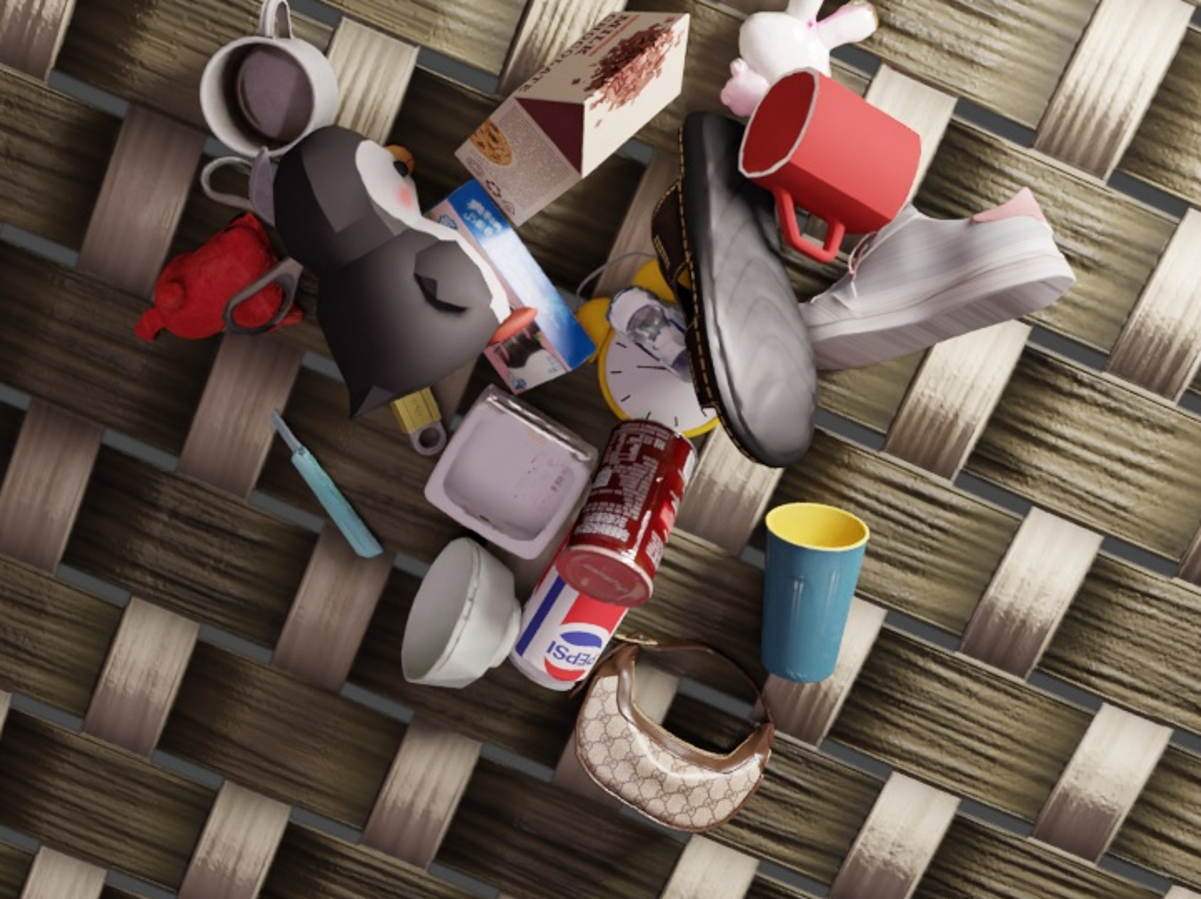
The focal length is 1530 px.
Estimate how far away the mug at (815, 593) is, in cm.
117.2
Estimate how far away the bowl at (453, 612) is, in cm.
117.7
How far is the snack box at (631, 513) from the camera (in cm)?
111.2
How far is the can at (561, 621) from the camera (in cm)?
118.2
